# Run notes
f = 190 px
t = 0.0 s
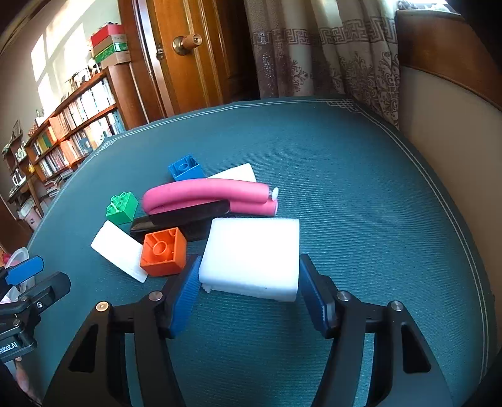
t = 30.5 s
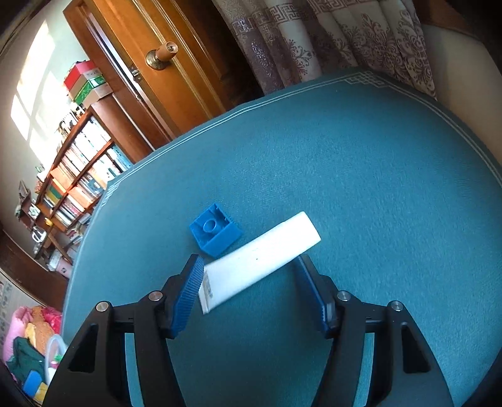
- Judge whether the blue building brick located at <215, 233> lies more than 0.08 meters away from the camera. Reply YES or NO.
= YES
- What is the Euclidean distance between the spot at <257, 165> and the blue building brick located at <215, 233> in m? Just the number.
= 0.097
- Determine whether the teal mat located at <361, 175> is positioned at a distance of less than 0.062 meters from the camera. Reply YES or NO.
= NO
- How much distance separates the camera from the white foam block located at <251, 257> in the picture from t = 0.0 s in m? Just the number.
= 0.111
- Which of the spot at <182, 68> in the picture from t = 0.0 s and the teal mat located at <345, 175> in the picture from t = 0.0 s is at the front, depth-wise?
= teal mat located at <345, 175> in the picture from t = 0.0 s
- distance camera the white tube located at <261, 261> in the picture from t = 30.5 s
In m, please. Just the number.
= 0.127
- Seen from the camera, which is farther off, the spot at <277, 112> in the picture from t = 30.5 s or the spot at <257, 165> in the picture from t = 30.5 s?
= spot at <277, 112> in the picture from t = 30.5 s
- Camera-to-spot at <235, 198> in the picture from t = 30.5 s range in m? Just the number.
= 0.191
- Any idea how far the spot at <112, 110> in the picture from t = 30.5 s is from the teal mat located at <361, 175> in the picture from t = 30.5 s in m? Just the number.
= 1.294
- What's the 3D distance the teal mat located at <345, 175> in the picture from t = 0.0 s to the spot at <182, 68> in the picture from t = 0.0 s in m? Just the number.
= 0.575
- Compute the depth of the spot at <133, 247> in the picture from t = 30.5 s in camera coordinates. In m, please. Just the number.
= 0.226
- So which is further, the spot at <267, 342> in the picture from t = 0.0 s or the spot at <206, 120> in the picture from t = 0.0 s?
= spot at <206, 120> in the picture from t = 0.0 s
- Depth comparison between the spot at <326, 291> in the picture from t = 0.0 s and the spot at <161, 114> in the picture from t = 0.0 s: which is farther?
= spot at <161, 114> in the picture from t = 0.0 s
